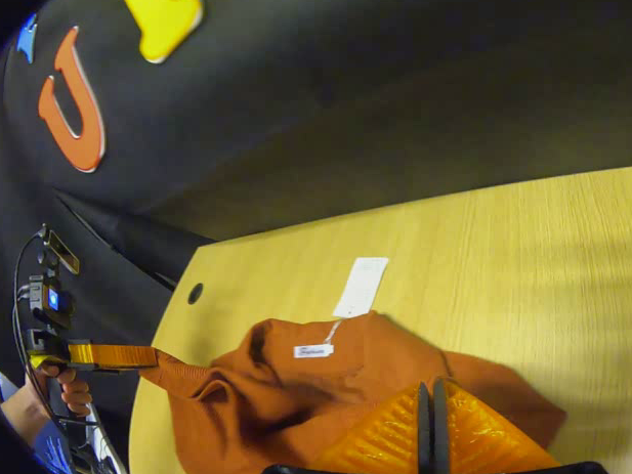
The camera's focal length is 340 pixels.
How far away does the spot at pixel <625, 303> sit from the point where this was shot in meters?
0.171
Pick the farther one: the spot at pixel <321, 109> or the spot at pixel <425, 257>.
spot at pixel <425, 257>
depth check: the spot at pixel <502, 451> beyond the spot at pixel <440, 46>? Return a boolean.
false
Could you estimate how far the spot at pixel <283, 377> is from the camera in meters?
0.356
